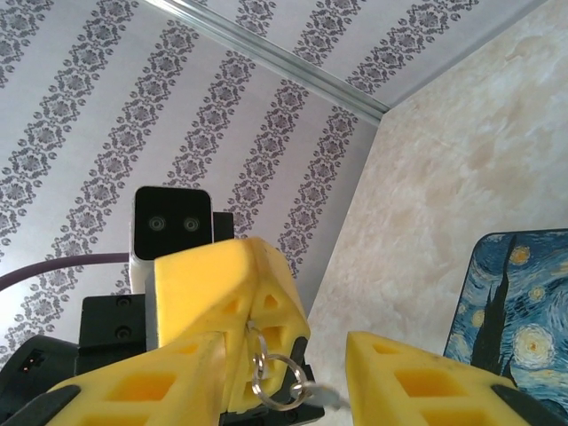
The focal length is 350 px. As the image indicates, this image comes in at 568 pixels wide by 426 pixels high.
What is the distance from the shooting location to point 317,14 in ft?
2.082

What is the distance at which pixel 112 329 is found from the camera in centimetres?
15.0

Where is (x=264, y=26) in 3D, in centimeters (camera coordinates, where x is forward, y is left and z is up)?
(71.3, 4.0, 39.2)

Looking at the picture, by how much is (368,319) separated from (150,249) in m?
0.382

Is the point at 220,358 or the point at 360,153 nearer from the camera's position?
the point at 220,358

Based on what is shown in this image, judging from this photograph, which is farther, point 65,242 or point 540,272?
point 65,242

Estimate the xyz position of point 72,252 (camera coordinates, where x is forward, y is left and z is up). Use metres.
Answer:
(0.662, 0.405, -0.068)

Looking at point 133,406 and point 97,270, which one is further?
point 97,270

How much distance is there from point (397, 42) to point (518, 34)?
0.226 metres

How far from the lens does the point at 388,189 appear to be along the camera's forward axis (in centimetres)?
60.2

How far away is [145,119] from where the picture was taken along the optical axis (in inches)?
28.06

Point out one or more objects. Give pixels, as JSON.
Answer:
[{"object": "small key", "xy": [326, 399]}, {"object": "silver key ring", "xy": [283, 383]}]

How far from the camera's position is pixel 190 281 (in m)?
0.107

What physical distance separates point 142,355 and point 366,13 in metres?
0.662

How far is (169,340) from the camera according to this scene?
0.326ft

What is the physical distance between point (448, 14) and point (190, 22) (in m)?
0.511

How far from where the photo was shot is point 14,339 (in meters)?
0.631

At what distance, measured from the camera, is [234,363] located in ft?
0.360
